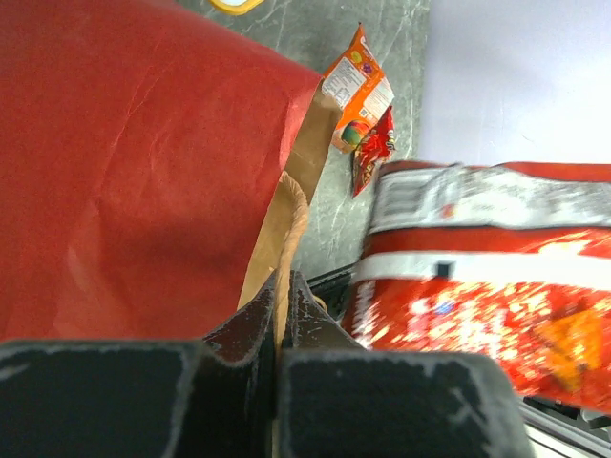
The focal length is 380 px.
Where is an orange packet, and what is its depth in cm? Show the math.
Location: (355, 81)
Endpoints: (327, 71), (384, 111)
Span in pixels = √((384 - 327)² + (111 - 71)²) = 70 px
Actual span ≈ 10.8 cm
Distance from the camera = focal length · actual span / span in pixels = 380 · 10.8 / 70 = 58.6 cm
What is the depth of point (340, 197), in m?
0.655
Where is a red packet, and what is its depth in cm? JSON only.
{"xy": [376, 147], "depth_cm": 63.6}
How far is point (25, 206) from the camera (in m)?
0.147
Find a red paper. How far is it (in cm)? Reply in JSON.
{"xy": [149, 121], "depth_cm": 14.4}
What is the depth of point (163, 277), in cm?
15.9
